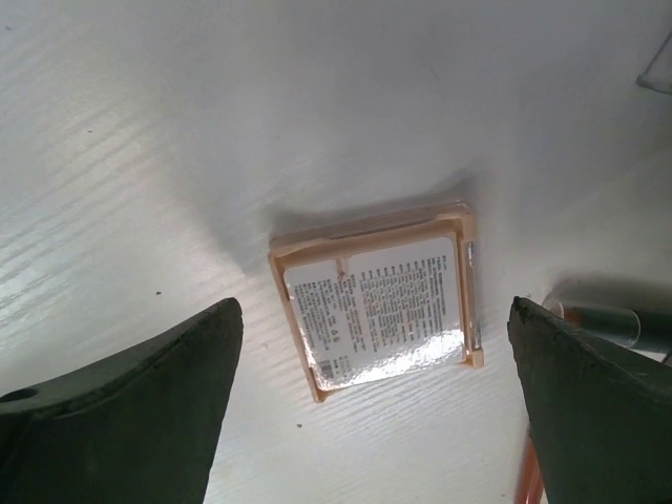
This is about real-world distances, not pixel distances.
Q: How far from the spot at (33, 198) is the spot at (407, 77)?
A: They're about 122 mm apart.
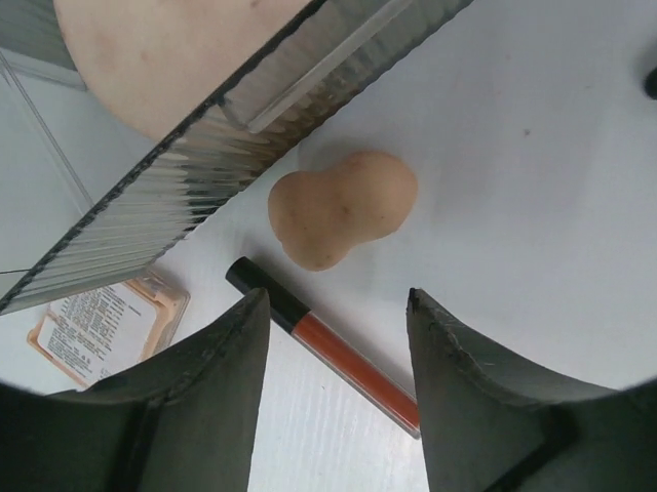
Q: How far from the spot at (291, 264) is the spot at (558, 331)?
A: They're about 110 mm apart.
